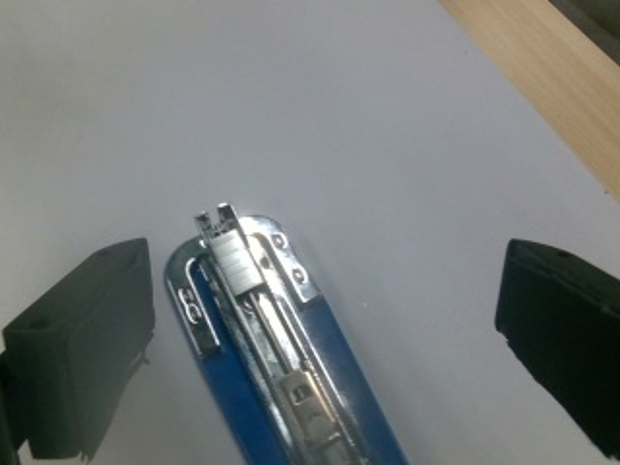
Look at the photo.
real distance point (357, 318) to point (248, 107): 12.8 centimeters
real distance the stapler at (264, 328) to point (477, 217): 12.1 centimeters
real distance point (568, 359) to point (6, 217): 22.4 centimeters
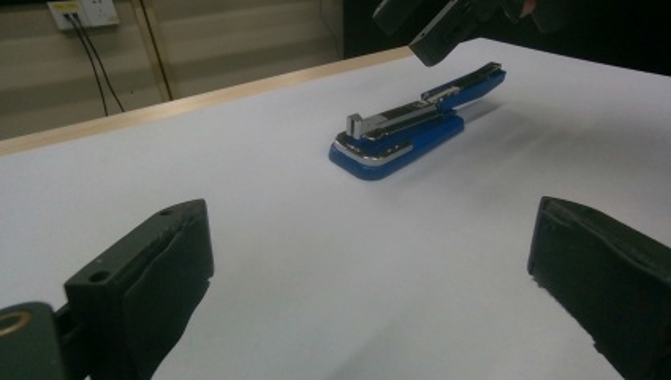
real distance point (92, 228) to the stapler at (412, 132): 24.8 centimeters
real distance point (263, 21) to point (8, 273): 149.6 centimeters
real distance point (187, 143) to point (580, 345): 31.6 centimeters
